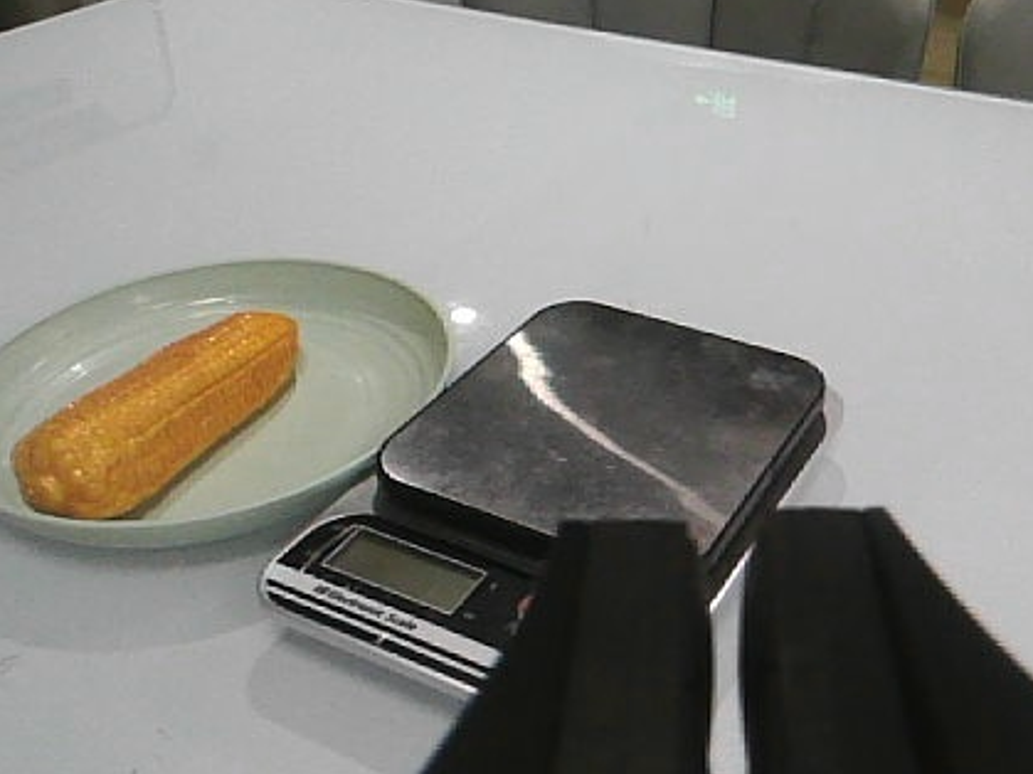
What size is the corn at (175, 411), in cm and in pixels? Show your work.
True size ≈ 12.4 cm
Edges: (28, 502), (296, 337)
Size in pixels = sqrt((296 - 28)^2 + (502 - 337)^2) = 315 px
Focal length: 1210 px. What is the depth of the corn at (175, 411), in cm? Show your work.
Depth = focal length * true size / size in pixels = 1210 * 12.4 / 315 = 47.6 cm
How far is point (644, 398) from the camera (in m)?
0.48
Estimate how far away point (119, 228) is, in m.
0.69
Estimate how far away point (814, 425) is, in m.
0.47
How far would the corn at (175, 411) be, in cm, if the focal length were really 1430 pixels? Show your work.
Depth = focal length * true size / size in pixels = 1430 * 12.4 / 315 = 56.3 cm
